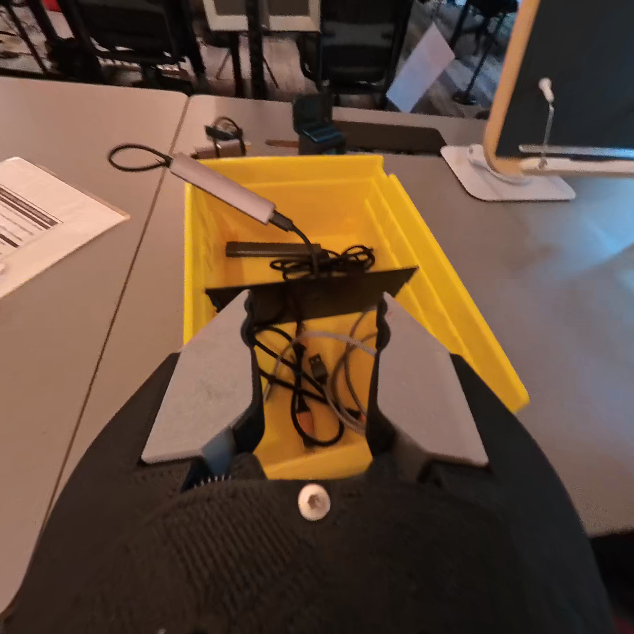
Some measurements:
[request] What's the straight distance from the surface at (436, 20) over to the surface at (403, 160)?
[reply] approximately 573.1 cm
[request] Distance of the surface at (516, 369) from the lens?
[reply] approximately 30.1 cm
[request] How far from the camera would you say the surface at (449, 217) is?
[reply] approximately 43.0 cm
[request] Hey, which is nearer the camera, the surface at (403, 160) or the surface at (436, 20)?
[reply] the surface at (403, 160)
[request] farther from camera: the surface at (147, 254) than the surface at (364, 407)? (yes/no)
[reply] yes
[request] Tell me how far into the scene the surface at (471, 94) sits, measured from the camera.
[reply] approximately 274.5 cm
